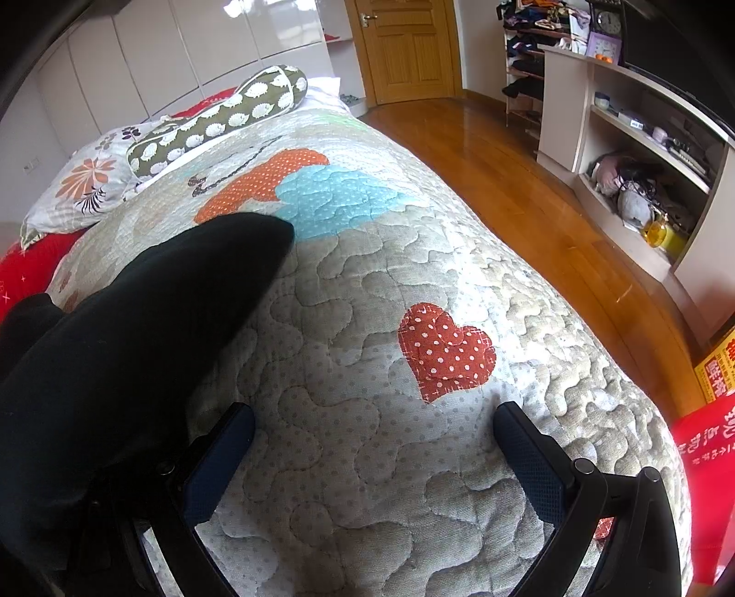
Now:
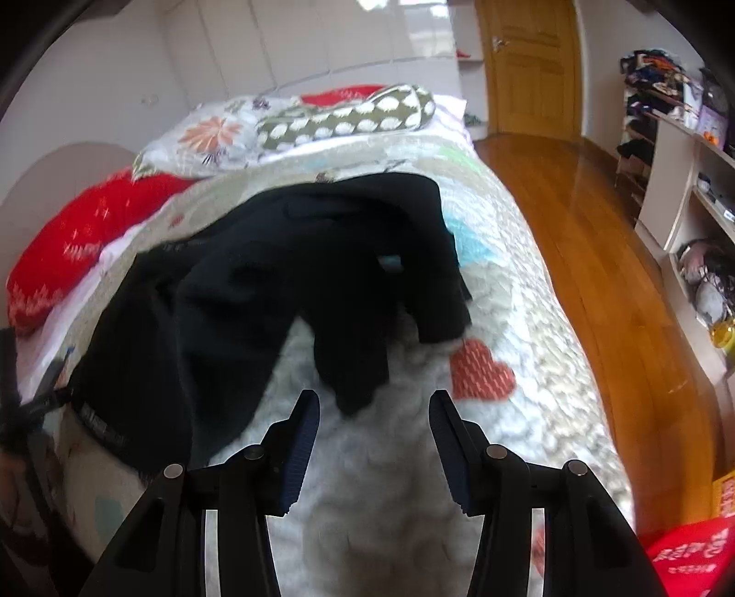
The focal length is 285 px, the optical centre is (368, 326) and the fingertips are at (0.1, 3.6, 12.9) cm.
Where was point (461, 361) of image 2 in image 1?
[416, 340]
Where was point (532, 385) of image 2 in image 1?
[514, 342]
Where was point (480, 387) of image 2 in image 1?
[455, 371]
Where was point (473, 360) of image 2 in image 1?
[432, 334]
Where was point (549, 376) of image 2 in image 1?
[528, 323]
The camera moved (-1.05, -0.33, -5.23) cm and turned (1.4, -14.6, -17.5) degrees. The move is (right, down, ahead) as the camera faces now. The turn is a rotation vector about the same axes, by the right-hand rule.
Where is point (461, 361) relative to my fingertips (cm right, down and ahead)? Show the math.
In image 1: (416, 340)
Lens distortion: too large to triangulate
Estimated depth: about 15.5 cm
Right of the camera: about 5.2 cm
Down from the camera: about 2.0 cm
Offset = (right, down, depth) - fingertips = (5.2, 2.0, 15.5) - (0.1, 3.6, 12.9) = (5.1, -1.6, 2.6) cm
Between the fingers? no
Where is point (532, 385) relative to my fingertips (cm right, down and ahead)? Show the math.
In image 1: (514, 342)
Lens distortion: too large to triangulate
Estimated depth: about 14.6 cm
Right of the camera: about 9.7 cm
Down from the camera: about 3.4 cm
Offset = (right, down, depth) - fingertips = (9.7, 3.4, 14.6) - (0.1, 3.6, 12.9) = (9.6, -0.2, 1.7) cm
Between the fingers? no
